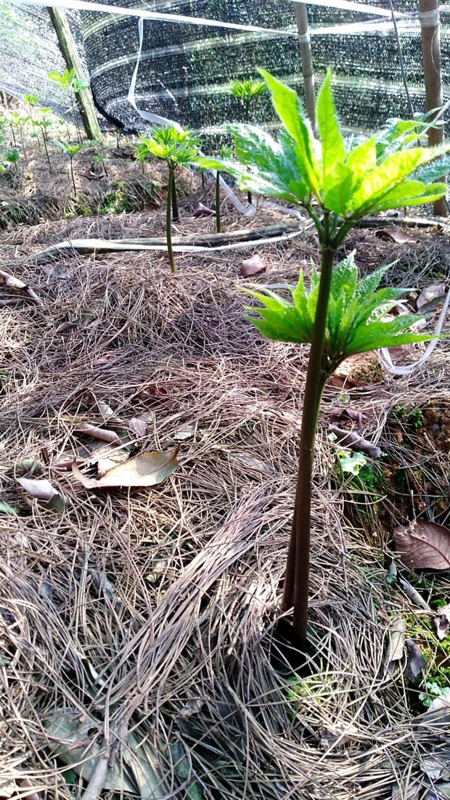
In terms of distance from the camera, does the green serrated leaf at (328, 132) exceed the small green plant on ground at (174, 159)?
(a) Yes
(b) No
b
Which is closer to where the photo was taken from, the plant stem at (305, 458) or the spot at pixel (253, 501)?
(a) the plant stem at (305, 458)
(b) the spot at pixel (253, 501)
a
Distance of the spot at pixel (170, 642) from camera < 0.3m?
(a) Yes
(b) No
b
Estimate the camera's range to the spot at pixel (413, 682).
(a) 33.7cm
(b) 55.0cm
b
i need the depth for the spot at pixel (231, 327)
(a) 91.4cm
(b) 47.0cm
a
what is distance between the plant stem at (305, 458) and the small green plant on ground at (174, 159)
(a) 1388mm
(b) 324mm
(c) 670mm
c
